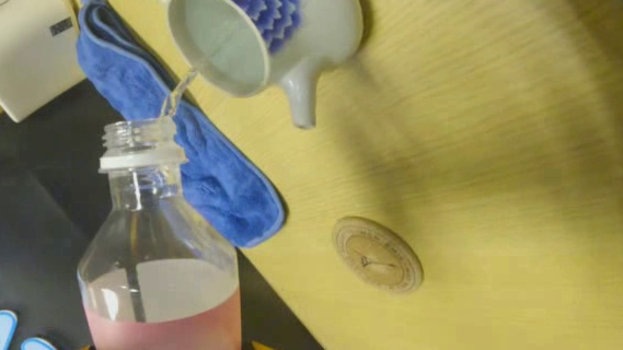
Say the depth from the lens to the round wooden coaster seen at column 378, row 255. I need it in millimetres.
roughly 323 millimetres
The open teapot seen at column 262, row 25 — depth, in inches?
roughly 5.1 inches
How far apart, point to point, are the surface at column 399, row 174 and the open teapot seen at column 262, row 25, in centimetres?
roughly 15.4 centimetres
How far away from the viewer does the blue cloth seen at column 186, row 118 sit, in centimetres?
roughly 36.7 centimetres
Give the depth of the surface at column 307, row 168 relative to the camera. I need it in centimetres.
roughly 31.7 centimetres
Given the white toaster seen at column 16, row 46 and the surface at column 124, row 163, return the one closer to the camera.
the surface at column 124, row 163
